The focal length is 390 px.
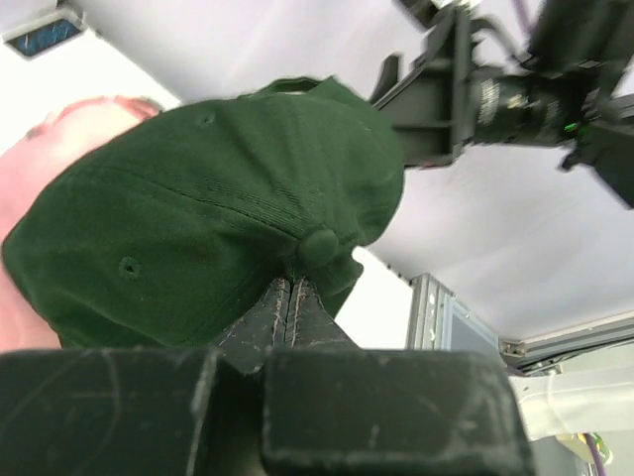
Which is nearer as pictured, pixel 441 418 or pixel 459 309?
pixel 441 418

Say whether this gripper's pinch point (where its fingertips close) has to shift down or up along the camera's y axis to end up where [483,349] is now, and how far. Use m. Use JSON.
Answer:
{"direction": "down", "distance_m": 0.201}

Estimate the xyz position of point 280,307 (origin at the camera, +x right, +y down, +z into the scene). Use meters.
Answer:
(-0.008, 0.018, 0.108)

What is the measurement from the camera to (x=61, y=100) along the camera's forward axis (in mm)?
471

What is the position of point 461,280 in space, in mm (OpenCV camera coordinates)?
(299, 76, 765)

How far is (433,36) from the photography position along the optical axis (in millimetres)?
259

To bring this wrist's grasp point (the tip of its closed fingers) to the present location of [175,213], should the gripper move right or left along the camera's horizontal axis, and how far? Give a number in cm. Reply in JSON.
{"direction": "left", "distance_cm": 3.9}

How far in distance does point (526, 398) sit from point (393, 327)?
0.756 ft

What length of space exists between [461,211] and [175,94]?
498 millimetres

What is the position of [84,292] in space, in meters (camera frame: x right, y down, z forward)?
(-0.084, 0.019, 0.144)

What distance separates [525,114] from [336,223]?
0.801 ft

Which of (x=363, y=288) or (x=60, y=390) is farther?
(x=363, y=288)

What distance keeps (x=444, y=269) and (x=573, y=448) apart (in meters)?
0.475

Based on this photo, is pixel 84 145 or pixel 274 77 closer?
pixel 84 145

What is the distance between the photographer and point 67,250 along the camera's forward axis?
0.461 ft

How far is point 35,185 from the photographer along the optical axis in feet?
0.658

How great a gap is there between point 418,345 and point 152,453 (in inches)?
27.21

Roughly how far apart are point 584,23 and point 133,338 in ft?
1.103

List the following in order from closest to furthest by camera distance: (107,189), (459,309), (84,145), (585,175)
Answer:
(107,189), (84,145), (585,175), (459,309)

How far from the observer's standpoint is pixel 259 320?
9.8 centimetres

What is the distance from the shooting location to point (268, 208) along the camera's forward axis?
0.411 ft

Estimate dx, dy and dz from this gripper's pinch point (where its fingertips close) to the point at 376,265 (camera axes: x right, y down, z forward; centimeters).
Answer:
(12.7, 2.6, 55.4)

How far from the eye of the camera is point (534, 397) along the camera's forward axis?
17.87 inches

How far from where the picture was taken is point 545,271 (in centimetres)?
69.2

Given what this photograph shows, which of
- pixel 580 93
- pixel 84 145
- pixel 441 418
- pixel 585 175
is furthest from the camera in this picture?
pixel 585 175

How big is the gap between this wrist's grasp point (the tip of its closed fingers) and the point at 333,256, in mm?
26

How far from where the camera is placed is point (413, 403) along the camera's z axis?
3.2 centimetres
